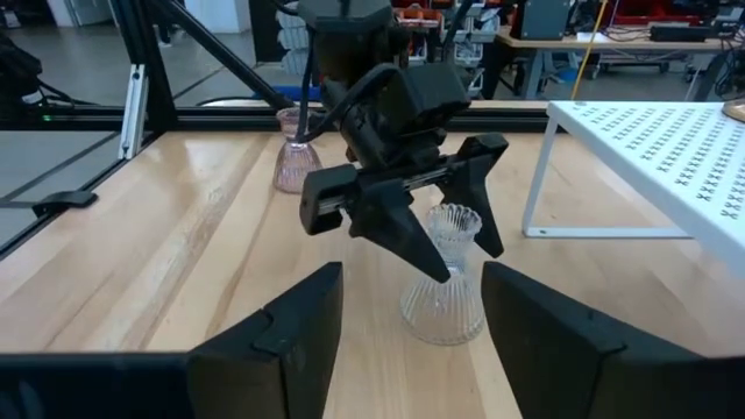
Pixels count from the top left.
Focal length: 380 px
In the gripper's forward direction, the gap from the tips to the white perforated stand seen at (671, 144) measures 151 millimetres.
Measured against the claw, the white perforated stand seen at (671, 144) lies right.
